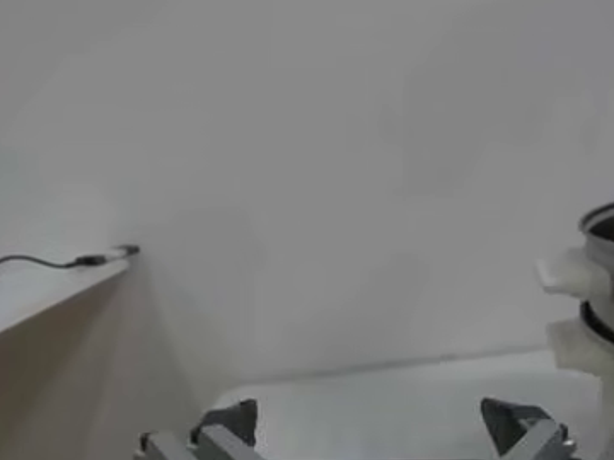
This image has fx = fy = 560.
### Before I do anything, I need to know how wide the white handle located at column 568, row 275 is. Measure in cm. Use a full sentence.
The white handle located at column 568, row 275 is approximately 4.7 cm in width.

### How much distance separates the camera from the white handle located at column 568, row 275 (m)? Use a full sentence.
The camera sees the white handle located at column 568, row 275 at a depth of 0.400 m.

